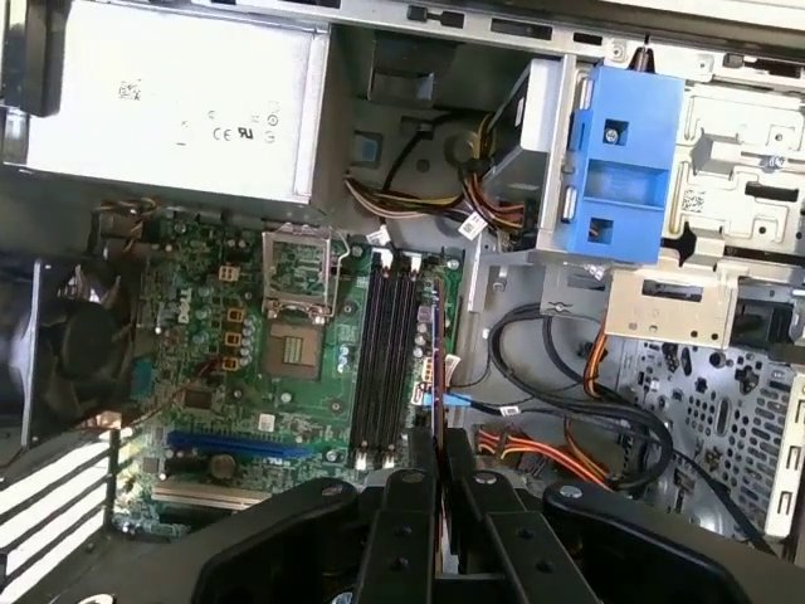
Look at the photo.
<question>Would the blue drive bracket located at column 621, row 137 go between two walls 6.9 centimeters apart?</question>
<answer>yes</answer>
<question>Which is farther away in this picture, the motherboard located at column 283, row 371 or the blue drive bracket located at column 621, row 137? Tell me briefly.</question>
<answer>Farther: the motherboard</answer>
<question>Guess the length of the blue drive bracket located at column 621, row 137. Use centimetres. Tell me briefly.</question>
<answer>Somewhere around 8.1 centimeters.</answer>
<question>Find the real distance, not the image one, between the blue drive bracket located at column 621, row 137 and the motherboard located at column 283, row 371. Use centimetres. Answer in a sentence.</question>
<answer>They're about 27.2 centimeters apart.</answer>
